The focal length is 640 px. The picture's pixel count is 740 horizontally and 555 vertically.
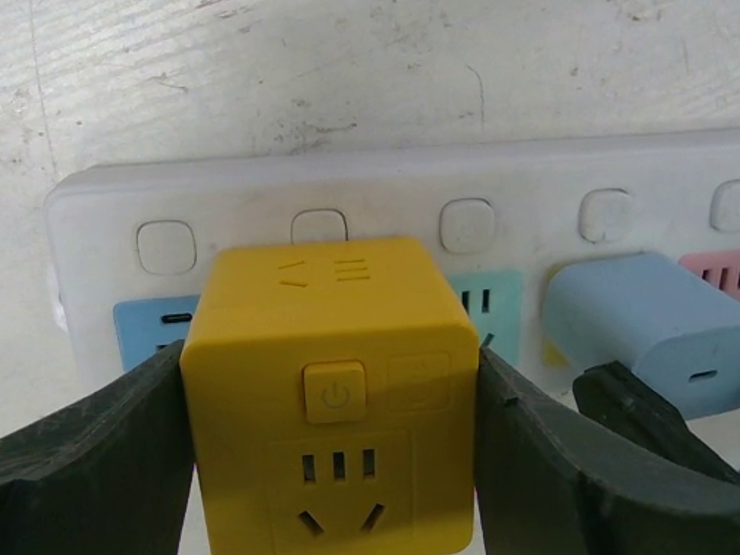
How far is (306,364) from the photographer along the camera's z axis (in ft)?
0.413

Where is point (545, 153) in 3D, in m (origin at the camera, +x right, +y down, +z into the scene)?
(0.050, -0.035, 0.183)

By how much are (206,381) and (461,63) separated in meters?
0.126

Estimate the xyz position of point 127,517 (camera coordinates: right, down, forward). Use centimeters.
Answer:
(-3.9, 3.8, 9.9)

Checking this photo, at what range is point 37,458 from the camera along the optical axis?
0.080 m

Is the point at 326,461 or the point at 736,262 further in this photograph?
the point at 736,262

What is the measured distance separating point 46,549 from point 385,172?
0.410 ft

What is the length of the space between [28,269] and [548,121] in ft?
0.563

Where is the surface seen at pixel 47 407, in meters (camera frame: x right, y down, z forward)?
(-0.111, 0.045, 0.214)

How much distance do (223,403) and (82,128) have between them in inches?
4.19

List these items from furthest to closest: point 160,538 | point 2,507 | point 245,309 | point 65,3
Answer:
point 65,3, point 245,309, point 160,538, point 2,507

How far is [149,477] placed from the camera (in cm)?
10.9

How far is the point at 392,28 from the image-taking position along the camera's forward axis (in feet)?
0.619

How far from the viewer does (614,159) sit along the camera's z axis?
0.182 meters

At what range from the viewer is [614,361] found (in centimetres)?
15.8

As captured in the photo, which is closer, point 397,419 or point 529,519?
point 529,519

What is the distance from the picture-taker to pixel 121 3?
17.6 centimetres

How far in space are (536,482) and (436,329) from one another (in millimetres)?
44

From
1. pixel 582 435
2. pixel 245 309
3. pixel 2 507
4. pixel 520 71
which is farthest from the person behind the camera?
pixel 520 71

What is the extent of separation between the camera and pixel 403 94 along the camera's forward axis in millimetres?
196

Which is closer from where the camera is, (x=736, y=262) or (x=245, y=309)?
(x=245, y=309)

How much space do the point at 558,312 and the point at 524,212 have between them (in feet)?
0.098

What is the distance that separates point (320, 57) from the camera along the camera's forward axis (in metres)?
0.188
